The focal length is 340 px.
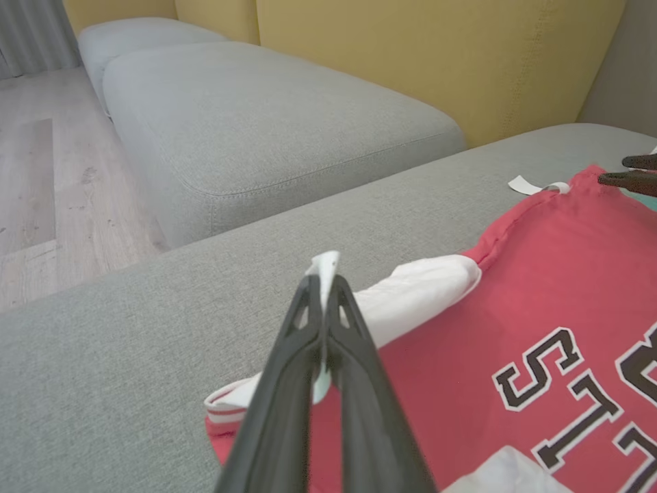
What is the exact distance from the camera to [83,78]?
7.333 ft

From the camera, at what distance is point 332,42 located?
974mm

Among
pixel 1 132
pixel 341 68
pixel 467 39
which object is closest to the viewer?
pixel 467 39

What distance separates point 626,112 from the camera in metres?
0.71

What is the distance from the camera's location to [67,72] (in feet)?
7.84

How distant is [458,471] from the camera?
0.15 metres

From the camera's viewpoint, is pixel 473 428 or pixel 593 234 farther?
pixel 593 234

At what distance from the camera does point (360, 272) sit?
25.5cm

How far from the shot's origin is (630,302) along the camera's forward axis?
0.738 feet

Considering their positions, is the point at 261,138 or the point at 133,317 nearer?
the point at 133,317

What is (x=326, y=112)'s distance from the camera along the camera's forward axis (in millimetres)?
593

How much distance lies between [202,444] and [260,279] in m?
0.12

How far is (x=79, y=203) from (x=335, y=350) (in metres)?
1.23

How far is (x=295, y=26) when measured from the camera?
1.11 meters

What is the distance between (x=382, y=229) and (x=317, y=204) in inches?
3.37

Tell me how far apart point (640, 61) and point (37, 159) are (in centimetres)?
187.5

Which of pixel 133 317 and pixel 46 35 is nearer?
pixel 133 317

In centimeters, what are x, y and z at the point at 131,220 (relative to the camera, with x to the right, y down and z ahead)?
(-56.8, -7.6, 95.1)

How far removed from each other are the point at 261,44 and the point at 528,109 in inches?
42.98

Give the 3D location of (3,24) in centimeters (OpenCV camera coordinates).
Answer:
(-227.3, -156.1, 221.6)

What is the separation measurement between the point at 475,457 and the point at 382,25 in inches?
35.46

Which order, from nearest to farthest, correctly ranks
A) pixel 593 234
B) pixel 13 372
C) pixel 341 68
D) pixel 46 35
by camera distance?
pixel 13 372 < pixel 593 234 < pixel 341 68 < pixel 46 35

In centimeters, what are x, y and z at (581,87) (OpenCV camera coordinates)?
(51.8, -32.5, 68.6)
